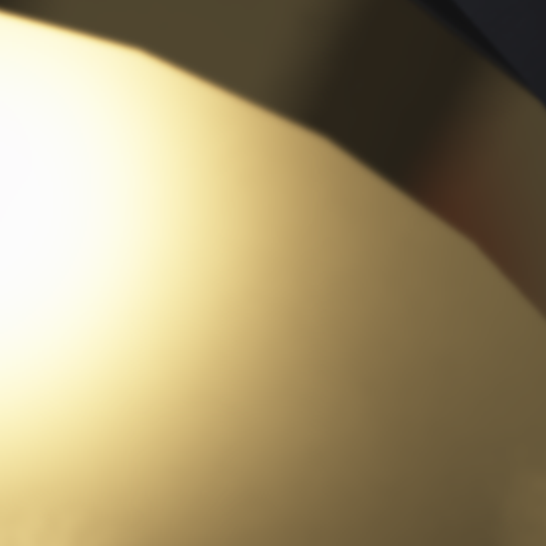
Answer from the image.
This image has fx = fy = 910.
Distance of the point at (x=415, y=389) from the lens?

That's 1.2 inches.

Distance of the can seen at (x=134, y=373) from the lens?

That's 1.2 inches.

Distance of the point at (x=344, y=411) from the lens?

That's 1.2 inches.

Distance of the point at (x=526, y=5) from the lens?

That's 5.3 inches.

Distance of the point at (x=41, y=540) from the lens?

That's 1.3 inches.

